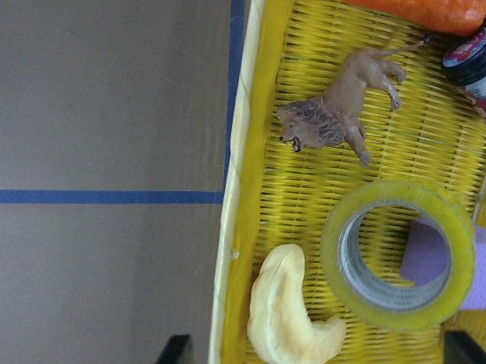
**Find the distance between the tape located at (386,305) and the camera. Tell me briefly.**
Maybe 28.7 cm.

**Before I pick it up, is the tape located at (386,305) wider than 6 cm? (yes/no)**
yes

